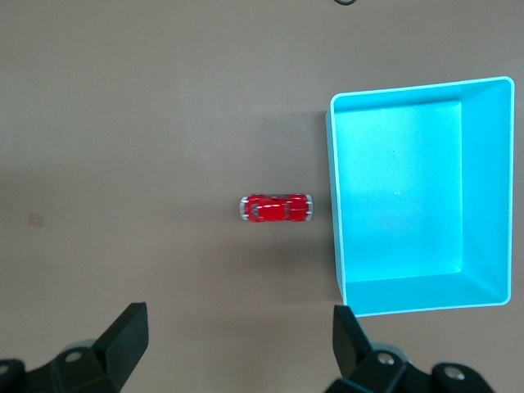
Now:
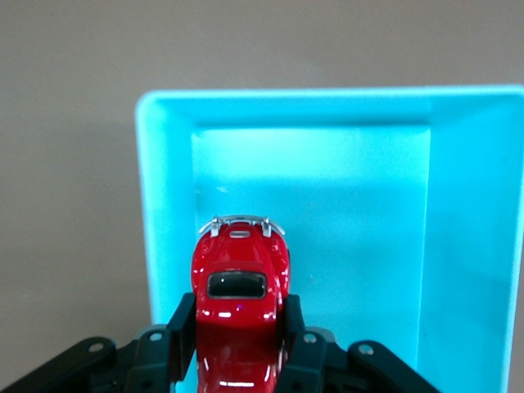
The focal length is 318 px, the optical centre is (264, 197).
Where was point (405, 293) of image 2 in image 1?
[453, 200]
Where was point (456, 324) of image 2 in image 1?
[484, 205]
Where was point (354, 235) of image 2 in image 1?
[421, 167]
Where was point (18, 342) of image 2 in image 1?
[230, 244]
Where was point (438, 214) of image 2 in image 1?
[469, 150]
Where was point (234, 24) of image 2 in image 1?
[348, 54]
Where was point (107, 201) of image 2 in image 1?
[280, 158]
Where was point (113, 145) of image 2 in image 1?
[283, 126]
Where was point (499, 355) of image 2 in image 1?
[506, 209]
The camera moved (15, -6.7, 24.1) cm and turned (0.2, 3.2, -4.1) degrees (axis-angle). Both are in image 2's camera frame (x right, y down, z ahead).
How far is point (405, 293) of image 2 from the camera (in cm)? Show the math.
Same point in image 1: (453, 200)
Lens distortion: small
Without the rotation = (453, 200) rotated by (-0.2, -3.2, 4.1) degrees = (429, 213)
Parallax in y = 213 − 293 = -80 px
Pixels from centre = 213 − 197 = 16 px
Depth = (focal length × move down − pixels from centre × move ahead) ÷ parallax = (318 × (-6.7) − 16 × 24.1) ÷ (-80) = (-2130.6 − 385.6) ÷ (-80) = -2516.2 ÷ (-80) = 31.5 cm
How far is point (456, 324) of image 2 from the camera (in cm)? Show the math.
Same point in image 1: (484, 205)
Lens distortion: small
Without the rotation = (484, 205) rotated by (-0.2, -3.2, 4.1) degrees = (458, 220)
Parallax in y = 220 − 324 = -104 px
Pixels from centre = 220 − 197 = 23 px
Depth = (focal length × move down − pixels from centre × move ahead) ÷ parallax = (318 × (-6.7) − 23 × 24.1) ÷ (-104) = (-2130.6 − 554.3) ÷ (-104) = -2684.9 ÷ (-104) = 25.8 cm
